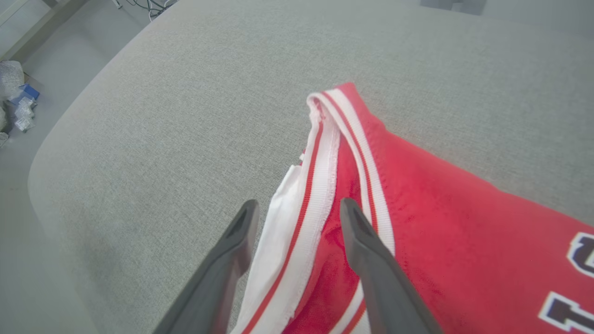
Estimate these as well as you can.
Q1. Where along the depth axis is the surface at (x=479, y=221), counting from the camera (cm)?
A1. Roughly 13.4 cm.

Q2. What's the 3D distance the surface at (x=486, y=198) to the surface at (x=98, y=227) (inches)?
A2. Roughly 13.0 in.

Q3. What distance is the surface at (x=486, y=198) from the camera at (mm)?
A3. Roughly 138 mm.

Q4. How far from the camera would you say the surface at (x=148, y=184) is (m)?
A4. Roughly 0.226 m.

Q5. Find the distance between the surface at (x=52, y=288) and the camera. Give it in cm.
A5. Roughly 21.7 cm.

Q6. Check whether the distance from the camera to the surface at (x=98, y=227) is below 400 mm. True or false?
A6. True.

